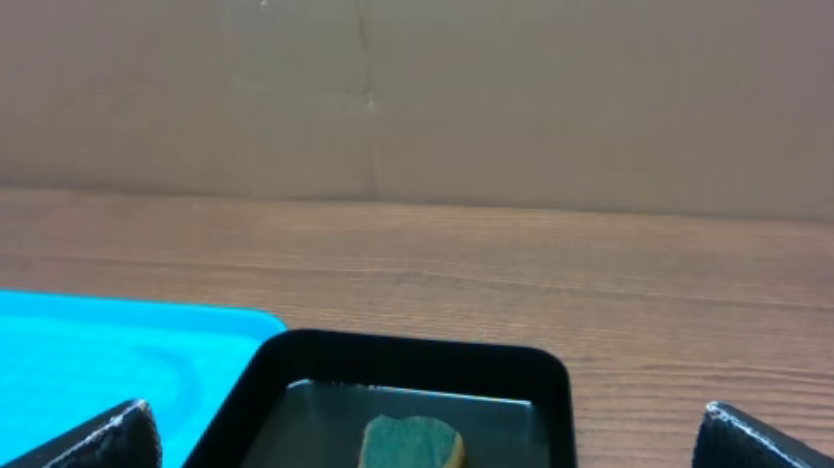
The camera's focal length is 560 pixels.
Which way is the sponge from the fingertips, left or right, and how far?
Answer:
left by 6 millimeters
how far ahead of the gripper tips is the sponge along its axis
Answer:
approximately 134 millimeters
